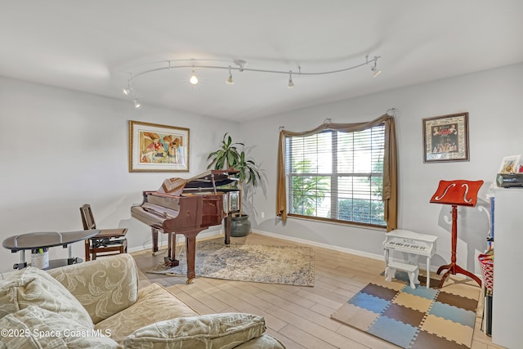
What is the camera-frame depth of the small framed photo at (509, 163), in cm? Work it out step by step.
Edges: (497, 172), (520, 154)
Real size across the line of sight ≈ 29.2 cm
Size in the image = sqrt((520 - 497)^2 + (172 - 154)^2) = 29 px
Focal length ≈ 260 px
Depth = focal length * real size / size in the image = 260 * 29.2 / 29 = 261.8 cm
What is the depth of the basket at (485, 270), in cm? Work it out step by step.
Edges: (487, 254), (487, 289)
Real size across the line of sight ≈ 29.3 cm
Size in the image = 289 - 254 = 35 px
Depth = focal length * real size / size in the image = 260 * 29.3 / 35 = 217.7 cm
